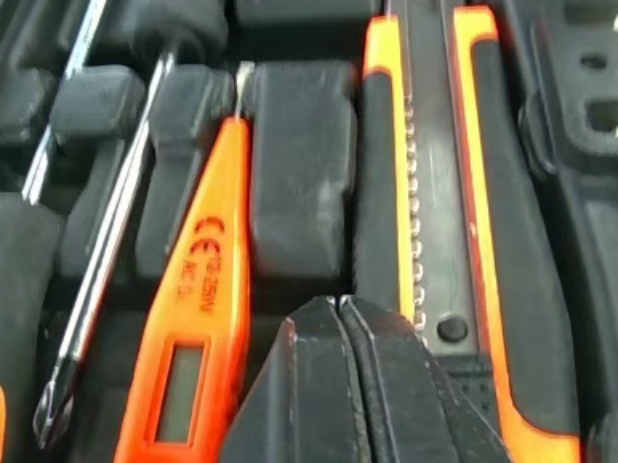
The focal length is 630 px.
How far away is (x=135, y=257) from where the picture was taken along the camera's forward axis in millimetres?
122

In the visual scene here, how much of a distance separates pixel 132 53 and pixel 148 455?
10.4 centimetres

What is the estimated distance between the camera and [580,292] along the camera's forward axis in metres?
0.101

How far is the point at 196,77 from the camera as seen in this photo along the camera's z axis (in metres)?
0.138

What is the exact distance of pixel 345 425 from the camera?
63mm

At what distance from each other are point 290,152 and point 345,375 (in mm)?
60

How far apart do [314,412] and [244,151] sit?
0.239ft

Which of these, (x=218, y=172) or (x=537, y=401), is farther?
(x=218, y=172)

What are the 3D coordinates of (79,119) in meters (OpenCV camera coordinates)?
(-0.049, -0.024, 0.137)

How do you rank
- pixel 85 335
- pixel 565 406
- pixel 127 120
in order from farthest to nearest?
pixel 127 120 > pixel 85 335 > pixel 565 406

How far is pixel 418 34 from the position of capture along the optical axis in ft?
0.463

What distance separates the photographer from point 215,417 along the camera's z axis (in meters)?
0.096

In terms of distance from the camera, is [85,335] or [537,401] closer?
[537,401]

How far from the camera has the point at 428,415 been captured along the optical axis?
67mm

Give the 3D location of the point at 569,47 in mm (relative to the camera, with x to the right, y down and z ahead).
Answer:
(49, -34, 123)

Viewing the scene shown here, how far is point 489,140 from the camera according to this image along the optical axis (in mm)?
120

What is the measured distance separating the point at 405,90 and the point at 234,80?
37mm

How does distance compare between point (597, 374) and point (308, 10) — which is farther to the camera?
point (308, 10)

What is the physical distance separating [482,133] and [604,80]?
2.2 centimetres

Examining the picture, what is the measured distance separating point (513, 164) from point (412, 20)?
47mm

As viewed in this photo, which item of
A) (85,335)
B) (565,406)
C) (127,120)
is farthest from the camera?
(127,120)

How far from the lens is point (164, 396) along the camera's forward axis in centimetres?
9.8

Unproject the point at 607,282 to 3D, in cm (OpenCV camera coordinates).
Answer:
(4.6, 0.8, 9.9)
